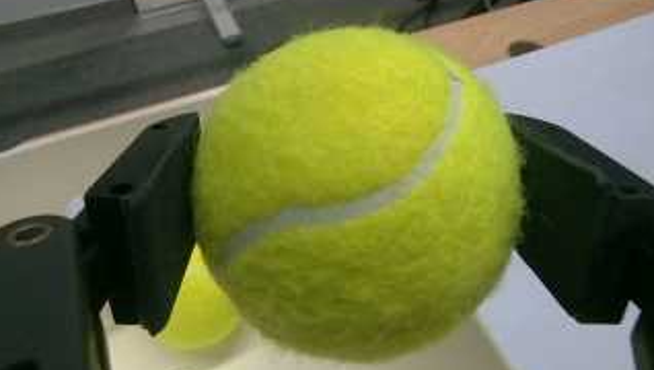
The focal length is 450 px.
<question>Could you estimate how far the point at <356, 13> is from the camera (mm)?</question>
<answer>Approximately 1717 millimetres.</answer>
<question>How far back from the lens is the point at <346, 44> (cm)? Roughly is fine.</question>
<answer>Approximately 9 centimetres.</answer>
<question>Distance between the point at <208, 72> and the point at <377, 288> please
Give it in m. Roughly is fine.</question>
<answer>Approximately 1.50 metres.</answer>
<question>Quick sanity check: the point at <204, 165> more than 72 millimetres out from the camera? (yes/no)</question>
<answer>Yes.</answer>
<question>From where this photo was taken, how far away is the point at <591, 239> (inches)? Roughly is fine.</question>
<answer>Approximately 3 inches.</answer>
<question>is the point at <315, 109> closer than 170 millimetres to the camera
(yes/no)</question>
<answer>Yes.</answer>
